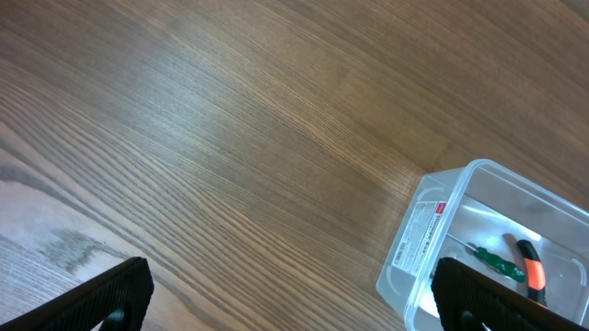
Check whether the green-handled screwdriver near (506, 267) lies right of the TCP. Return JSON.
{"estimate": true}
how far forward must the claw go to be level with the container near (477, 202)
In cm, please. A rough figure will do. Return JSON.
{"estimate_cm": 26}
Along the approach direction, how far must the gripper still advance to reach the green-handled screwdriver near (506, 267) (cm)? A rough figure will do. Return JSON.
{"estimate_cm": 21}
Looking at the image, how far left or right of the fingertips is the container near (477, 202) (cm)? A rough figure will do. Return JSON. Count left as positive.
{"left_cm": -24}
